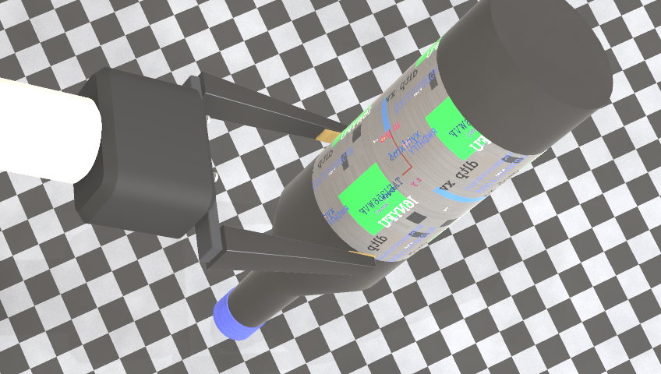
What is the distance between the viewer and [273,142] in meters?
0.808

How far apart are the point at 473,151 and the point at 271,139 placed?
25.9 cm

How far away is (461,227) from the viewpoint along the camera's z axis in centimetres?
80.9

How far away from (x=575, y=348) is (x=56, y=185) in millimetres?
360

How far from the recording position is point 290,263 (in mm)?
605

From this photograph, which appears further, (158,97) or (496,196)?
(496,196)

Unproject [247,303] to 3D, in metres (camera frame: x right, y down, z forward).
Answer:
(-0.050, 0.071, 0.730)

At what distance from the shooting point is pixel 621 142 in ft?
2.722

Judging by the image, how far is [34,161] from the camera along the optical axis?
1.785 feet

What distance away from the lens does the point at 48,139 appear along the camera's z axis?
54.1 centimetres

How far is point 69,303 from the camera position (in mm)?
776

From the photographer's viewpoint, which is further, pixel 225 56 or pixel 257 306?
pixel 225 56

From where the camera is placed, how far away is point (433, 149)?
58.0 centimetres

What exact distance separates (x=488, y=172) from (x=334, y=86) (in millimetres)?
254

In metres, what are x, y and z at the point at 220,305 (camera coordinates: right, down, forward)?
(-0.068, 0.074, 0.752)

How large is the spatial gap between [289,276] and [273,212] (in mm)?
123

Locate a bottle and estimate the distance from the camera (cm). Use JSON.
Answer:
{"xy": [433, 147], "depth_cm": 58.0}

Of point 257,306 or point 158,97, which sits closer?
point 158,97
